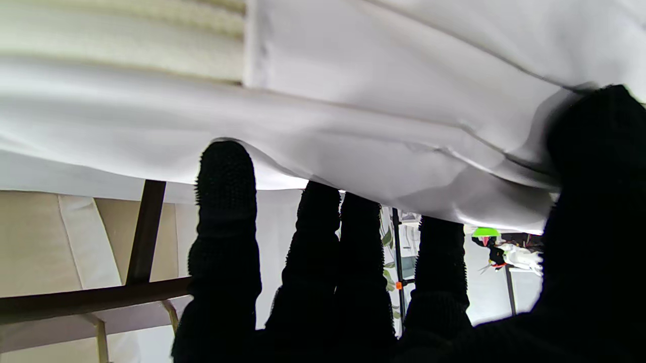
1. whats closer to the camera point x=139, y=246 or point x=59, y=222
Point x=139, y=246
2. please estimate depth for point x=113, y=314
Around 187 mm
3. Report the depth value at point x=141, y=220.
Around 213 mm
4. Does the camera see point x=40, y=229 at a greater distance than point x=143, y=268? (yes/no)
Yes
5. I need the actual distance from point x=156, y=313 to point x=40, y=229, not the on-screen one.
Around 209 mm
